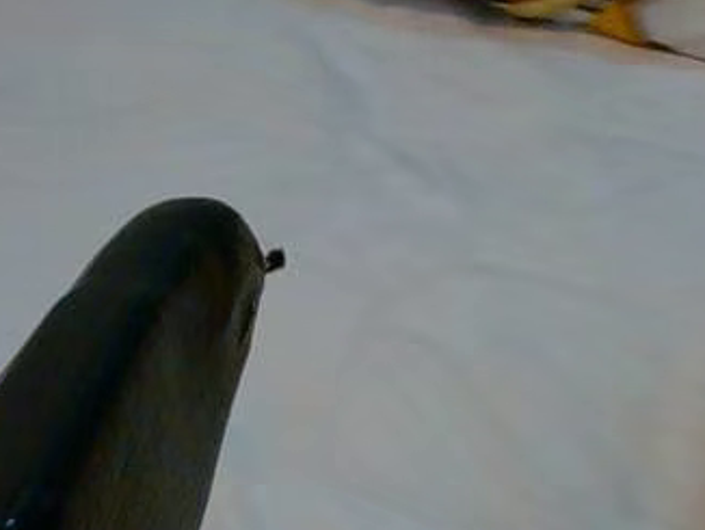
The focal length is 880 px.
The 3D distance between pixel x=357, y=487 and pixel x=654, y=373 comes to 11.3 centimeters.
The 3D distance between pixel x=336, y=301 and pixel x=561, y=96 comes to 19.7 centimeters.
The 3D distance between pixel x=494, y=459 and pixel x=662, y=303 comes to 9.9 centimeters.
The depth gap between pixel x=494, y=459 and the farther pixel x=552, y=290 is 5.6 centimeters.
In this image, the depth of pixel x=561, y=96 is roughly 47.0 centimeters.
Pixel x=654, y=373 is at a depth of 31.3 centimeters.
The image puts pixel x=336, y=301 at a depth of 35.7 centimeters.
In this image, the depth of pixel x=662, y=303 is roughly 33.8 centimeters.
